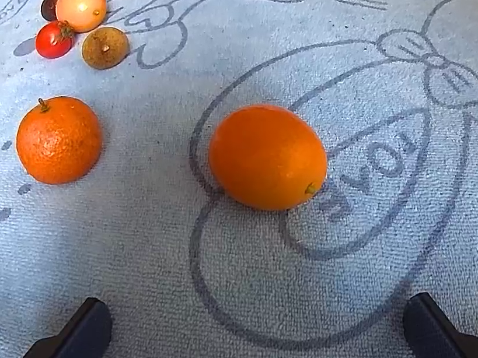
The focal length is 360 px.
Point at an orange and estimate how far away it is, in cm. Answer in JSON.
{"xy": [268, 159], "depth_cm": 11.2}
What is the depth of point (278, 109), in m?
0.124
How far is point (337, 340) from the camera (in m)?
0.103
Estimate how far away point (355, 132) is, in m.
0.151
